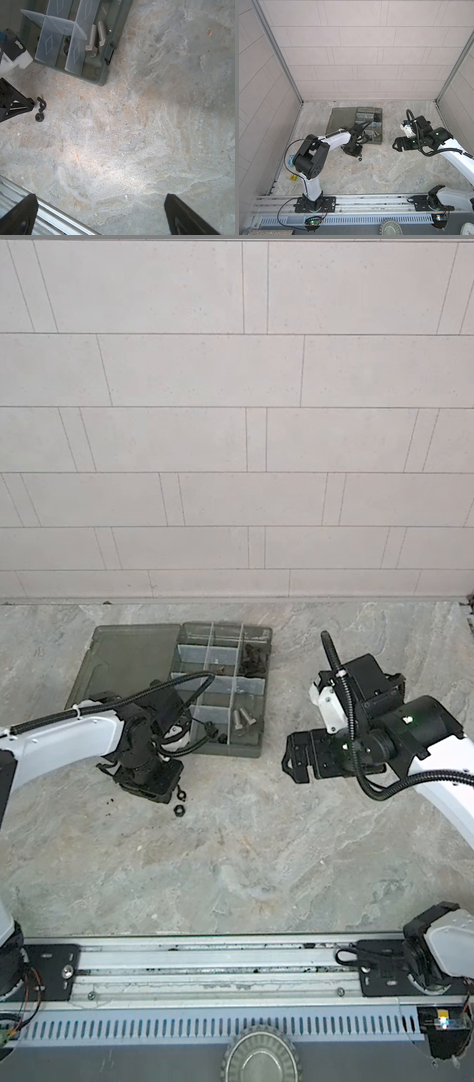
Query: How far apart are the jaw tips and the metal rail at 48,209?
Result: 307 mm from the fingertips.
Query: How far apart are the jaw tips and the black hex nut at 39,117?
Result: 280 mm from the fingertips.
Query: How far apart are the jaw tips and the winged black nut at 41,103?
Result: 284 mm from the fingertips.
